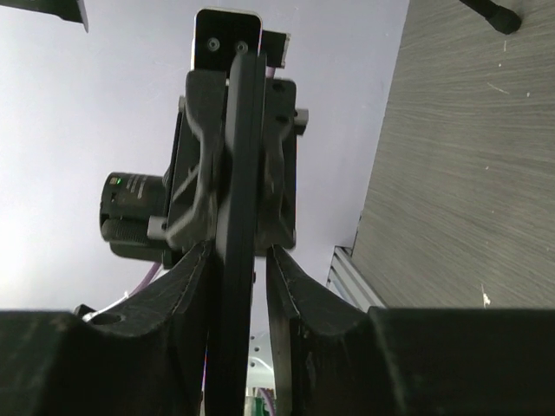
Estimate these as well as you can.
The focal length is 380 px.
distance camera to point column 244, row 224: 116mm
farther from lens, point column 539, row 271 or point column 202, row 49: point column 539, row 271
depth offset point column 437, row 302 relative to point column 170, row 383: 370mm
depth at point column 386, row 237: 574mm
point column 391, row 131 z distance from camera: 600mm
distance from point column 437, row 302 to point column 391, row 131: 280mm
